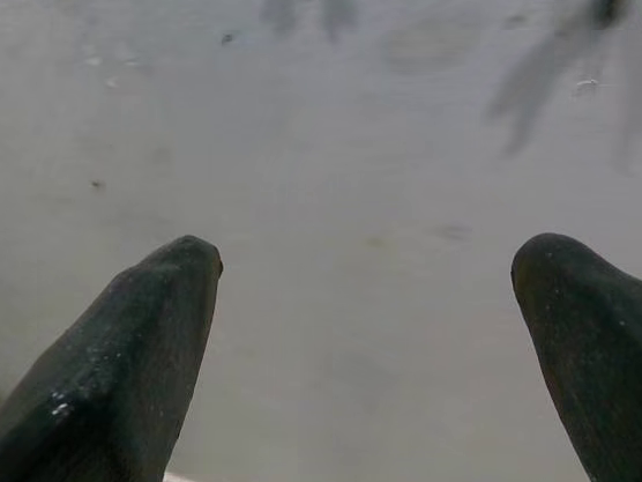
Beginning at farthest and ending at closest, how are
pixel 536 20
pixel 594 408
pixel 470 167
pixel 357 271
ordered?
pixel 357 271 > pixel 470 167 > pixel 536 20 > pixel 594 408

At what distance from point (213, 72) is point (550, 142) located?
0.286m

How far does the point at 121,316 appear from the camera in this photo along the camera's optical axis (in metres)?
0.068

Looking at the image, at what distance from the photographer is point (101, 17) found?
1.363 ft

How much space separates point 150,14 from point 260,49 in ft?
0.341

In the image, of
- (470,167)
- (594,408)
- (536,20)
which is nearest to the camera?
(594,408)

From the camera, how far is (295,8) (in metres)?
0.357

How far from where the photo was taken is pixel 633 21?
11.59 inches

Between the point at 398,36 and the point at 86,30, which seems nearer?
the point at 398,36

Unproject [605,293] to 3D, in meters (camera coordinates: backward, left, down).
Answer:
(-0.073, -0.045, 0.008)

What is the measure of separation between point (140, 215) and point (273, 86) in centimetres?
23.0

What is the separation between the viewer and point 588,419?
0.076 m

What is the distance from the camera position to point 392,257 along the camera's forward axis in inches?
17.65

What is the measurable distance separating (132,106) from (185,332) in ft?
1.410

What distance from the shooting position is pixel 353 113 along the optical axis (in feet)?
1.269

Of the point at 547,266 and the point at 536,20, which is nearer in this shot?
the point at 547,266

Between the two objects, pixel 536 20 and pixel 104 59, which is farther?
pixel 104 59

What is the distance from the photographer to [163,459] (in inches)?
3.06

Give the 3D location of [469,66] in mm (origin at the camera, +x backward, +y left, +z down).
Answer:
(-341, -110, -130)

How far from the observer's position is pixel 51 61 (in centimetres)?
45.7

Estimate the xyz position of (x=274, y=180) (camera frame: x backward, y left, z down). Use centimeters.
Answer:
(-44.5, 4.5, -5.8)

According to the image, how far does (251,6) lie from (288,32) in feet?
0.117
